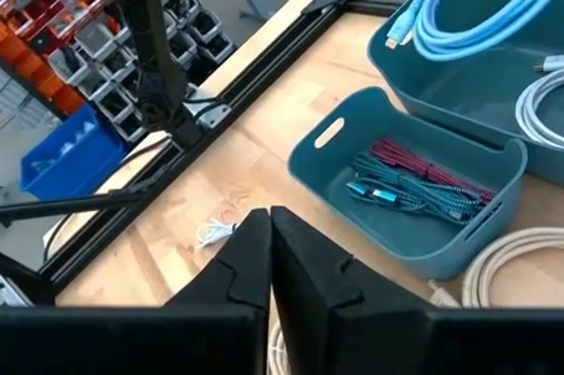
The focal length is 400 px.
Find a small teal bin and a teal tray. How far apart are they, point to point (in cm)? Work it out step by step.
Small teal bin: pixel (418, 245), depth ≈ 39.7 cm
Teal tray: pixel (459, 93), depth ≈ 48.2 cm
Gap in the image plane ≈ 18.7 cm
Depth gap = 48.2 − 39.7 = 8.5 cm
Distance = √(gap in the image plane² + depth gap²) = √(18.7² + 8.5²) = 20.5 cm
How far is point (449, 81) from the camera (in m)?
0.501
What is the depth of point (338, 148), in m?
0.490
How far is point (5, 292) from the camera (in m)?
0.609
